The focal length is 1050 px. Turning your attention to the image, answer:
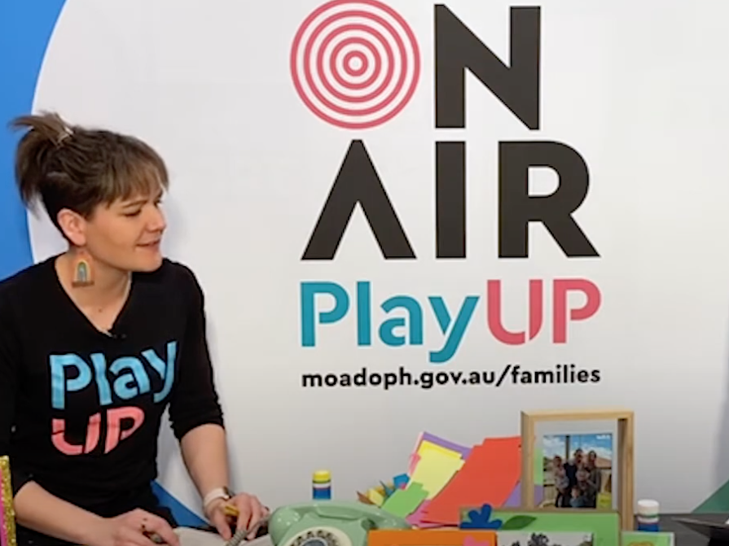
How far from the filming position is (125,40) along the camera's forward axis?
2.42 metres

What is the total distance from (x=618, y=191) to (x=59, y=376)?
51.3 inches

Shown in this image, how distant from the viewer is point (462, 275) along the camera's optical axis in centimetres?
249

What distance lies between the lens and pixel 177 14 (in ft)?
7.90

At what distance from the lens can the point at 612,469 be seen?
5.52 feet

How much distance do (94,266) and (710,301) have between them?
1.42m

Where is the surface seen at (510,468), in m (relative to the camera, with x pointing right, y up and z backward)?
(0.27, -0.36, -1.96)

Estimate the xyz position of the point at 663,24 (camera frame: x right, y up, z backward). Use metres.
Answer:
(0.70, 0.58, -2.37)

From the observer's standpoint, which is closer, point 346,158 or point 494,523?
point 494,523

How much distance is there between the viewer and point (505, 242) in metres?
2.47

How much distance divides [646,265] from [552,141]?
0.38 meters

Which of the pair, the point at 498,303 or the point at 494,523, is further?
the point at 498,303

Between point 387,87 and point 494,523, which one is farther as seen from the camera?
point 387,87

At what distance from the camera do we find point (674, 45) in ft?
7.80

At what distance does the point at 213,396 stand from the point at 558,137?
979 mm

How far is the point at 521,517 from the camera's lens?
1480 millimetres

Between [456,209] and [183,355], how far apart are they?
72 centimetres

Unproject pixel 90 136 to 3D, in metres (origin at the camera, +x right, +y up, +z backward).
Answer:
(-0.54, 0.27, -2.10)

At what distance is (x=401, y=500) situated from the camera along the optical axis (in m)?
1.91

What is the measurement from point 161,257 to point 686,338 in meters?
1.25

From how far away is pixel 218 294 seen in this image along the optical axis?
8.26ft
